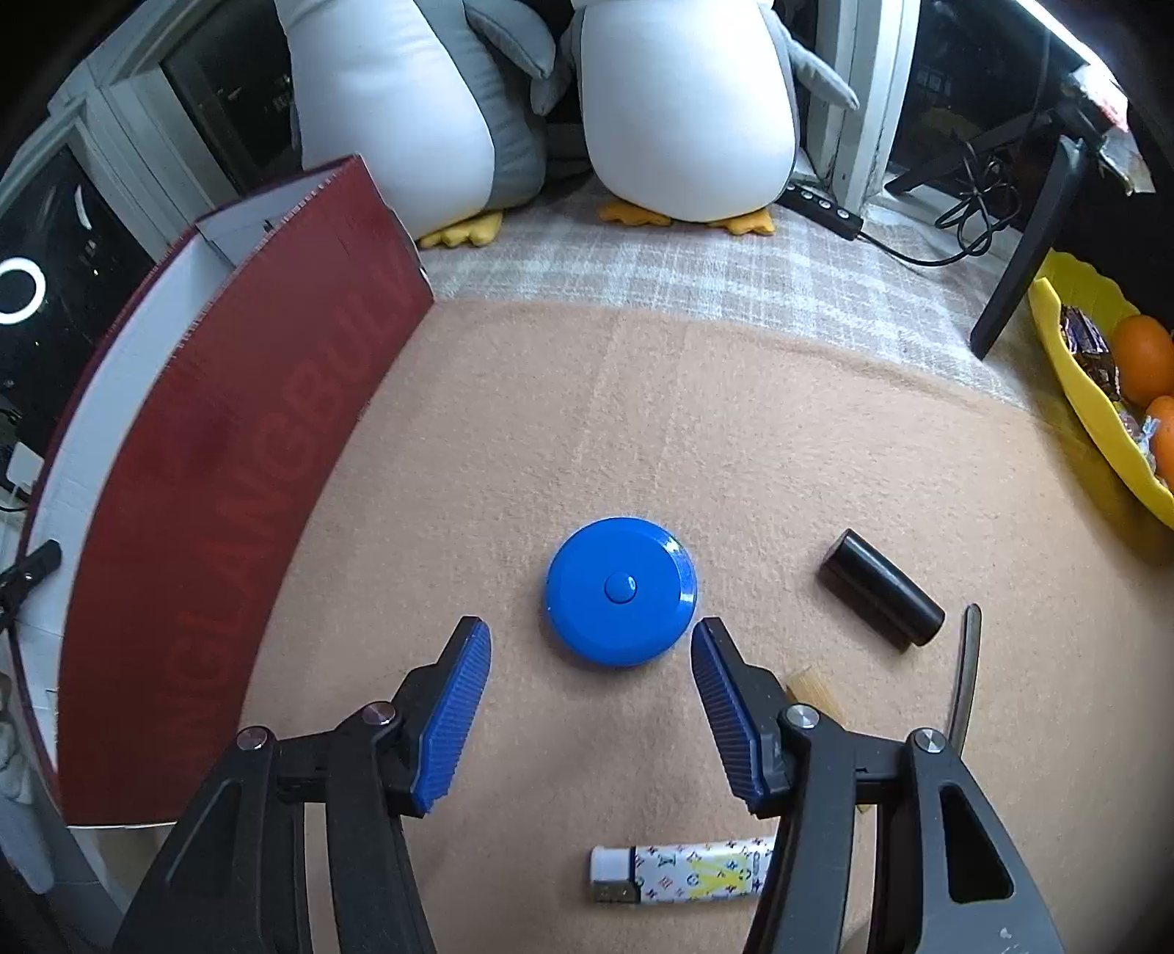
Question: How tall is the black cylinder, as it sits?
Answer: 1.6 cm

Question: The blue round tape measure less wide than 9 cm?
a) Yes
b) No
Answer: a)

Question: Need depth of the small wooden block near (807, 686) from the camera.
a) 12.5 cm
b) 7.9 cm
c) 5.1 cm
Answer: a)

